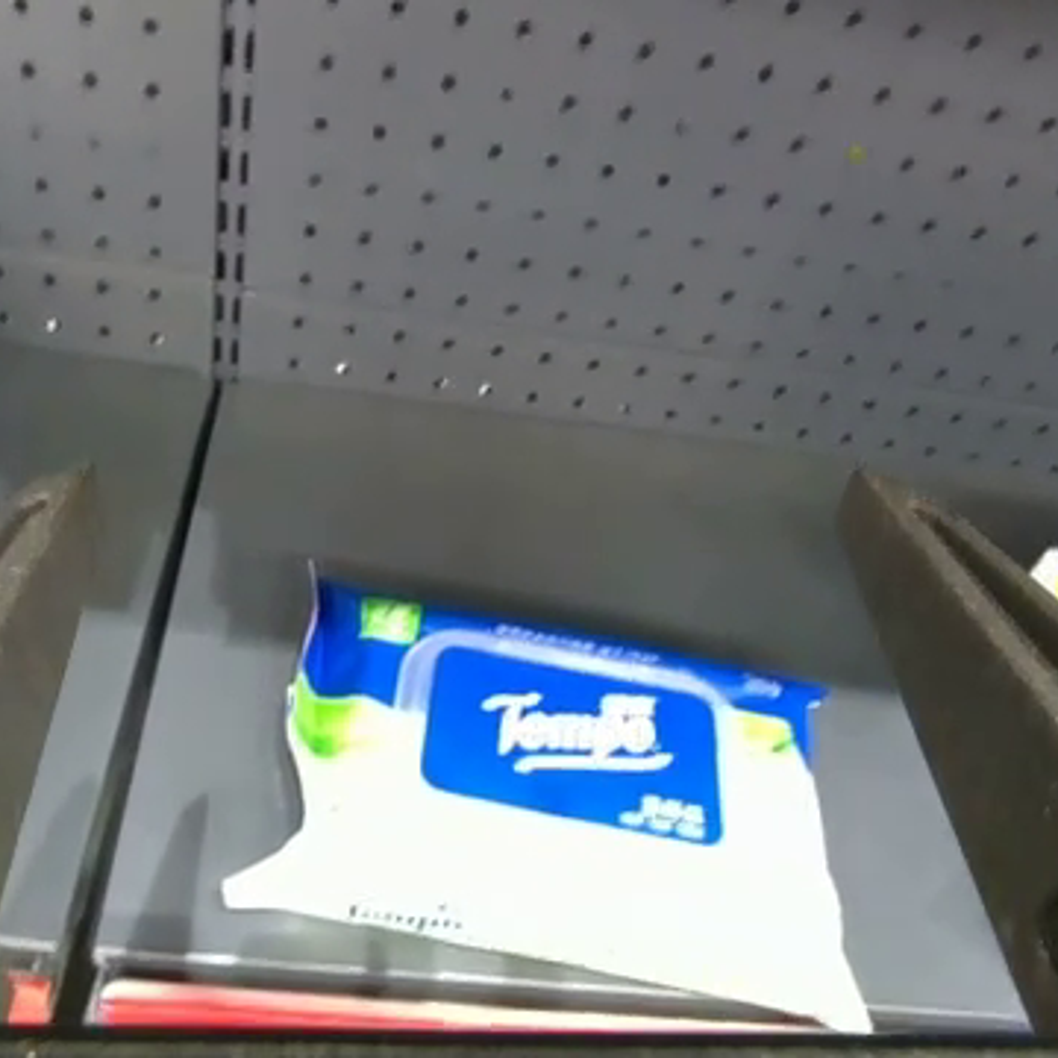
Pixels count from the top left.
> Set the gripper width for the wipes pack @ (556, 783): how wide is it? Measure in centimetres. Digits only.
10.9
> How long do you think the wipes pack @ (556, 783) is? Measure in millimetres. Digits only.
177
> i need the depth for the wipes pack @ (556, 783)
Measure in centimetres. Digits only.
29.8
